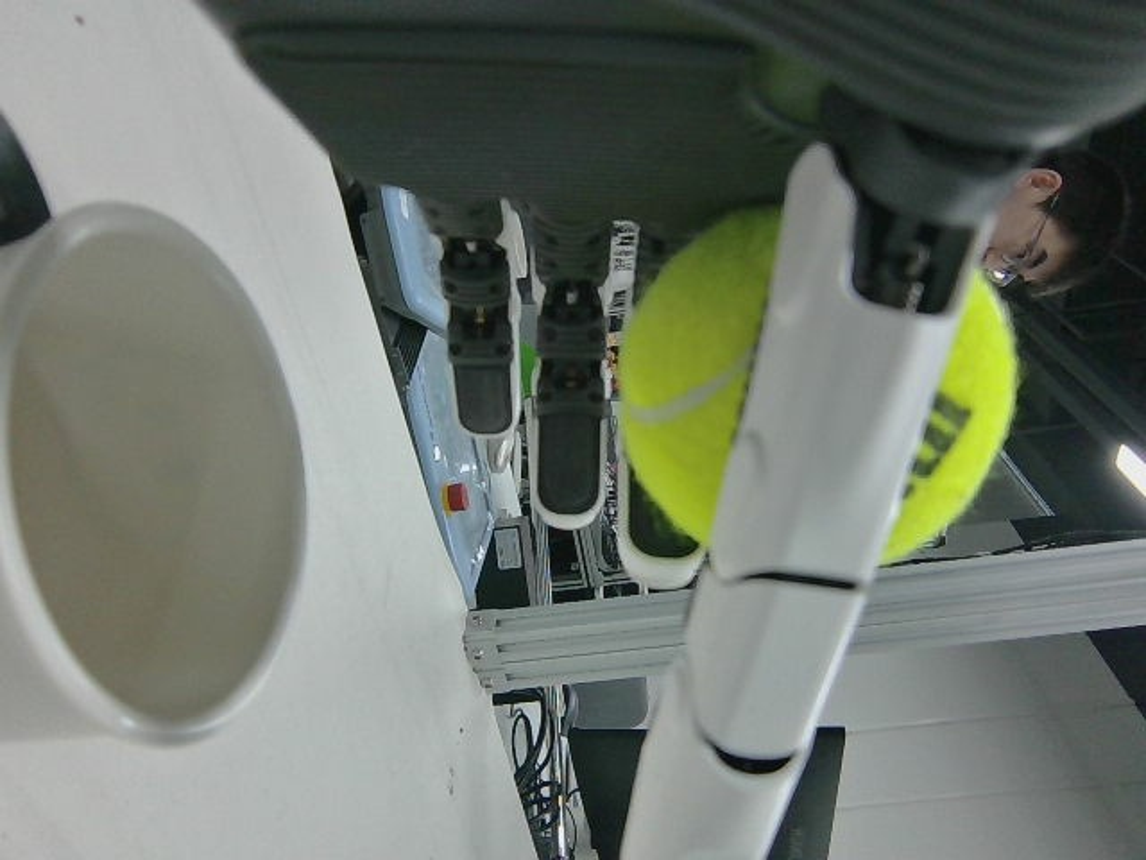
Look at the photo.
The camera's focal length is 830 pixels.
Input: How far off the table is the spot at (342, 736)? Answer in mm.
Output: 0 mm
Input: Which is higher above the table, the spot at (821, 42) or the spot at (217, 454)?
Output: the spot at (821, 42)
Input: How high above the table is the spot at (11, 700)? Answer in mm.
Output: 75 mm
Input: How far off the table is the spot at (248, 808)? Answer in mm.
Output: 0 mm
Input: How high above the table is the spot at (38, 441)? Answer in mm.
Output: 29 mm
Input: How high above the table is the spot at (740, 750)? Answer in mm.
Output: 178 mm
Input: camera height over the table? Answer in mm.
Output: 173 mm
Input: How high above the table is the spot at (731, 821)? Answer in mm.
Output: 176 mm
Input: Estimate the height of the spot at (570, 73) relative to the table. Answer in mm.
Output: 170 mm
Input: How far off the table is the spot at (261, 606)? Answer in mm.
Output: 84 mm
